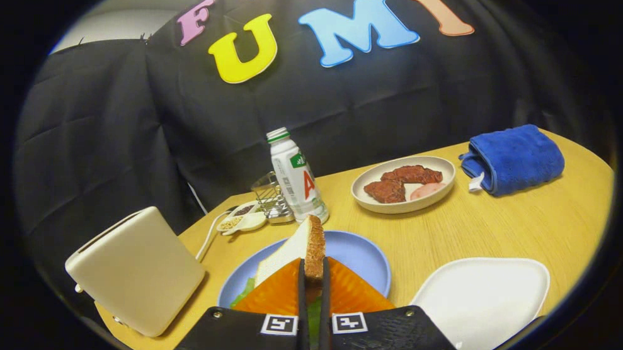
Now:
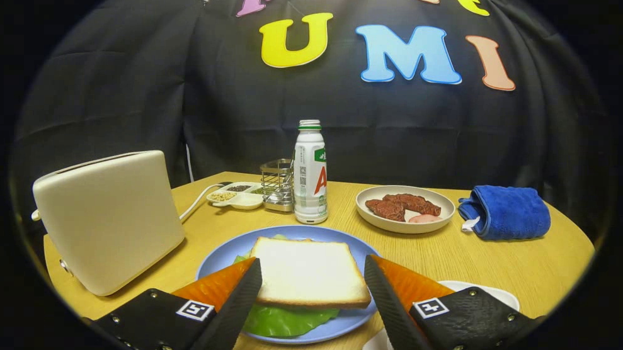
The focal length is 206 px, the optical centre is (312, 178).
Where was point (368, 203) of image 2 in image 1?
[366, 189]
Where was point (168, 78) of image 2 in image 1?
[144, 125]
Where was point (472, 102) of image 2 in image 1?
[439, 54]
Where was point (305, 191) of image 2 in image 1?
[296, 199]
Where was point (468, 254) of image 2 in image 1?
[482, 218]
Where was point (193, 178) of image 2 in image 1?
[206, 211]
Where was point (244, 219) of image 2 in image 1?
[254, 239]
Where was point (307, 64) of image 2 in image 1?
[266, 69]
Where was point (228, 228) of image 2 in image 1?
[241, 252]
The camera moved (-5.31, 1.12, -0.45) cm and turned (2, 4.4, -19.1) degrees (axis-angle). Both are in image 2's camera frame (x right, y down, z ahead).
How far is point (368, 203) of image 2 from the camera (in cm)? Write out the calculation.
Same point in image 1: (366, 189)
Lens distortion: small
With the camera's turn undone = (366, 189) rotated by (-2, -4.4, 19.1) degrees = (342, 210)
Disparity in x = 342 − 368 = -26 px
Pixels from centre = 342 − 312 = 30 px
Depth = (focal length × move right − pixels from centre × move ahead) ÷ disparity = (206 × (-5.31) − 30 × (-0.45)) ÷ (-26) = (-1093.86 − (-13.5)) ÷ (-26) = -1080.36 ÷ (-26) = 41.6 cm
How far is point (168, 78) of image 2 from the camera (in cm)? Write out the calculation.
Same point in image 1: (144, 125)
Lens distortion: too large to triangulate
Depth ≈ 73.2 cm
